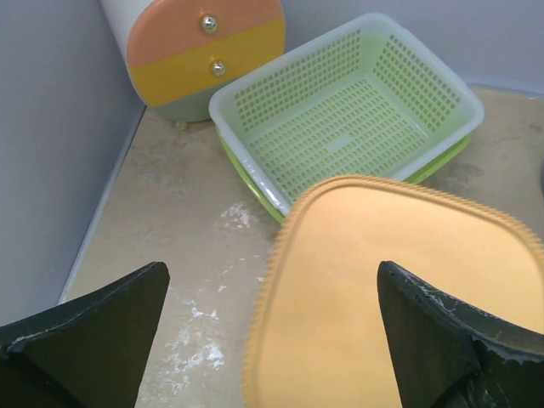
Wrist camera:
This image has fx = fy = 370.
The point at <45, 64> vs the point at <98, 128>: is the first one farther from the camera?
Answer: Nope
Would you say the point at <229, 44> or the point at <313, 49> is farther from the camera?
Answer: The point at <313, 49>
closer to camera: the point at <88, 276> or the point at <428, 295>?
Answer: The point at <428, 295>
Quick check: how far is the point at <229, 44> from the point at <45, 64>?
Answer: Approx. 24 cm
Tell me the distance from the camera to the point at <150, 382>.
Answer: Approx. 49 cm
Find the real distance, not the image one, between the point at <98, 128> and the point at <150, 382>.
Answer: Approx. 39 cm
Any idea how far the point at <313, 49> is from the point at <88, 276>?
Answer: Approx. 49 cm
